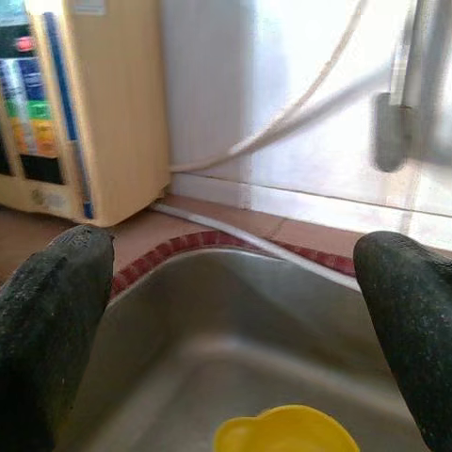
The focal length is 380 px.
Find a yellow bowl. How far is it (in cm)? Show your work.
Location: (288, 427)
Edges: (218, 428), (343, 428)
Apparent span = 343 - 218 = 125 px
Actual span ≈ 11.2 cm
Depth = focal length · actual span / apparent span = 380 · 11.2 / 125 = 34.0 cm
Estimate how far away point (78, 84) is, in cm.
35.8
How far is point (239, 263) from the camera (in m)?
0.433
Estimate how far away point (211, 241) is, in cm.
44.7
